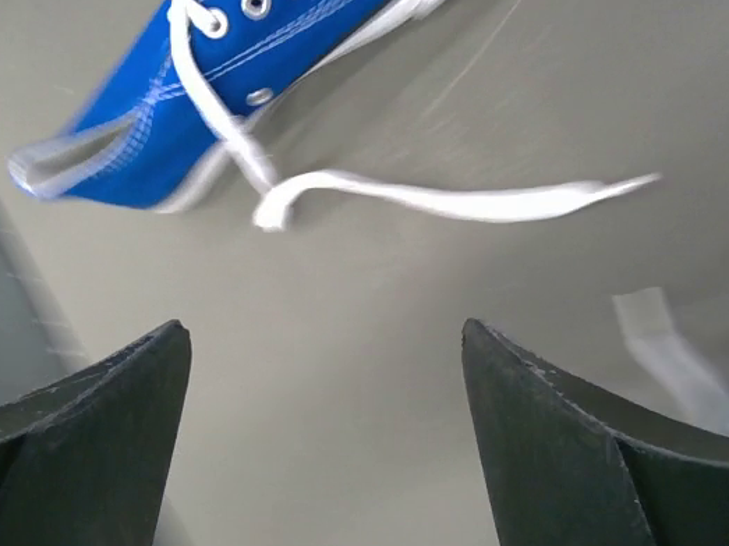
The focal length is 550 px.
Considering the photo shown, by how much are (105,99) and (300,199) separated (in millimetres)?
94

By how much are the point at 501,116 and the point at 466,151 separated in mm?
19

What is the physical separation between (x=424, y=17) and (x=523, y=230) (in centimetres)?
9.4

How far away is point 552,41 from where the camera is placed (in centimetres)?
19.9

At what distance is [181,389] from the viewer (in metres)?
0.14

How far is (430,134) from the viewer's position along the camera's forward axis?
22.5 centimetres

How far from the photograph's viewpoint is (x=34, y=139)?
326 mm

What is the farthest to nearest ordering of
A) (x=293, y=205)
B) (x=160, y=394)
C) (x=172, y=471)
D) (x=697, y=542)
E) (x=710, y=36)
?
(x=172, y=471) > (x=293, y=205) > (x=710, y=36) > (x=160, y=394) > (x=697, y=542)

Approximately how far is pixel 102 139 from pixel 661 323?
22.6cm

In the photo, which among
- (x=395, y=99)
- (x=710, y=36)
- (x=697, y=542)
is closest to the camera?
(x=697, y=542)

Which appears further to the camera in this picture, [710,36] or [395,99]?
[395,99]

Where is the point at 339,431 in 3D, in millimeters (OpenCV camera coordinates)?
(-13, 79, 273)

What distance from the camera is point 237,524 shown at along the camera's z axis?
31.6 cm

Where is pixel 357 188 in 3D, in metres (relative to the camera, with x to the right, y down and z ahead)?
(-0.003, -0.038, 0.243)

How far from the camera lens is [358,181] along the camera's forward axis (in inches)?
9.52

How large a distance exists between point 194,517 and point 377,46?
0.943 ft

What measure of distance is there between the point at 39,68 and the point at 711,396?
0.38 metres

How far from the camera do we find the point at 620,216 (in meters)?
0.20

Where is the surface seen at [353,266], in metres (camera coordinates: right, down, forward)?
(-0.005, -0.003, 0.252)

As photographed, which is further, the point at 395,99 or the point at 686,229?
the point at 395,99

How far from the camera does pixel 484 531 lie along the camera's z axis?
9.86 inches

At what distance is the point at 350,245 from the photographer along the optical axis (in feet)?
0.82
